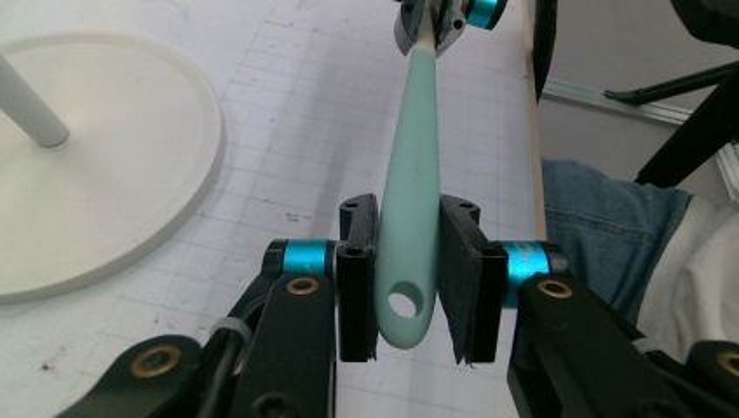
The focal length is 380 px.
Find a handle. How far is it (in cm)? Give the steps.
Position in the image: (408, 173)
Endpoints: (385, 180), (439, 182)
Size in pixels = sqrt((439 - 385)^2 + (182 - 180)^2) = 54 px
True size: about 1.5 cm
Distance from the camera = focal length * true size / size in pixels = 380 * 1.5 / 54 = 10.6 cm
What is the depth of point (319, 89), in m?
0.30
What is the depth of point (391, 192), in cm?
10.5
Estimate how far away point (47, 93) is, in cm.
25.8
